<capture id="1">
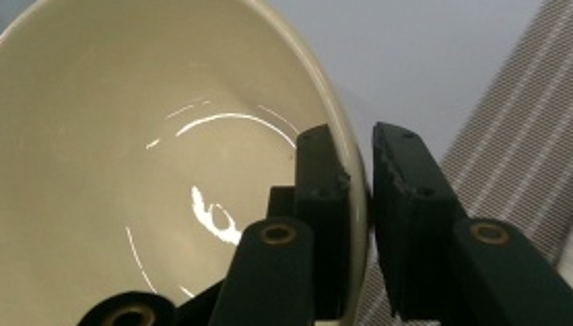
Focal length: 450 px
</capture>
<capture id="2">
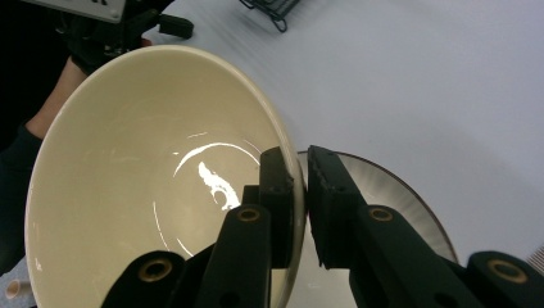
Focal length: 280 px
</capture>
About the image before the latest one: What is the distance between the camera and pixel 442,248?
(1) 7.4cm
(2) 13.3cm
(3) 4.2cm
1
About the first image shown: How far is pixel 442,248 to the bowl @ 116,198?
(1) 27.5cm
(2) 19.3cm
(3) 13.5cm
3
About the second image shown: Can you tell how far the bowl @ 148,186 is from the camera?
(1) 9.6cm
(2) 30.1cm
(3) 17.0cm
3
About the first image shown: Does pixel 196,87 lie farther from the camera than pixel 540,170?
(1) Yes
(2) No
2
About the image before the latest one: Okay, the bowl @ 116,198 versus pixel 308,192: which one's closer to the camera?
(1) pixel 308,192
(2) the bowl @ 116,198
1
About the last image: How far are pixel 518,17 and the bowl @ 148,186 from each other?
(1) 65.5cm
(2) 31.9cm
2
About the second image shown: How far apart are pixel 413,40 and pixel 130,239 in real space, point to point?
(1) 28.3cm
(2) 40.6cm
1
